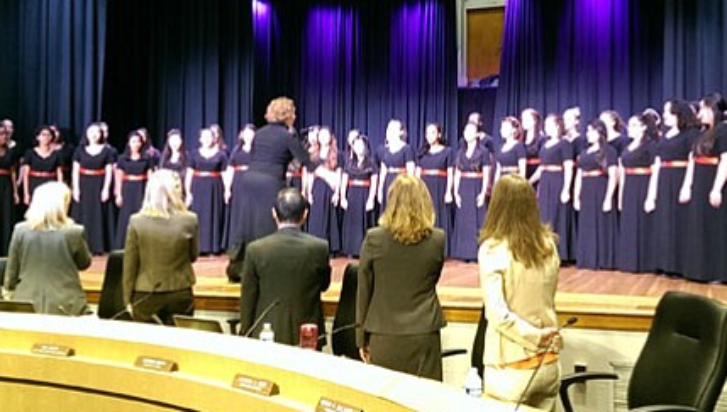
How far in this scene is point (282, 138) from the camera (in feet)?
19.8

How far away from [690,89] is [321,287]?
224 inches

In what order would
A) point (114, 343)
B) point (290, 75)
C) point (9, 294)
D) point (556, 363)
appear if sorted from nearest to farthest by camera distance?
point (114, 343) → point (556, 363) → point (9, 294) → point (290, 75)

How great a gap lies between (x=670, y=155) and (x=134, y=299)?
4864 millimetres

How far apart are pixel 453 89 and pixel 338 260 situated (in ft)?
10.6

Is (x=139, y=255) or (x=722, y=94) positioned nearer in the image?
(x=139, y=255)

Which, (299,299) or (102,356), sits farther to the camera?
(299,299)

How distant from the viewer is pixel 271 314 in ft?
13.3

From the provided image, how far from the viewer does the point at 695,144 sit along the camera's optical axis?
23.0 feet

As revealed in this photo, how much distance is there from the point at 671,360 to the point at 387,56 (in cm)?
936

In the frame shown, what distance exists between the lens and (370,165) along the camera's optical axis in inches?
383

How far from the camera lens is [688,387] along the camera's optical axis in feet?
9.31

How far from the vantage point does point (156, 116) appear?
12005mm

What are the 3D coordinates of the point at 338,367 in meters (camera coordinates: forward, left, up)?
(2.16, 0.06, -0.41)

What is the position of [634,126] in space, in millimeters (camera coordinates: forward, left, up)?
(7649, -2481, 729)

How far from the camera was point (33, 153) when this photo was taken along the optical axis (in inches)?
375

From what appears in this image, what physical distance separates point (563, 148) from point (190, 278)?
15.3 feet

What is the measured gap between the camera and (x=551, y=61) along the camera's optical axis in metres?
10.6

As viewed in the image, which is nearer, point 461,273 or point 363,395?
point 363,395

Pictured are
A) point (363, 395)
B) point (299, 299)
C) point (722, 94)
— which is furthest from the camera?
point (722, 94)

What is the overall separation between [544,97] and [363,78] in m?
2.77

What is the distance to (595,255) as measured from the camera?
821 centimetres

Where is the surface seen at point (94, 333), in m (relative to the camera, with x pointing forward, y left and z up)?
(2.54, 0.79, -0.37)
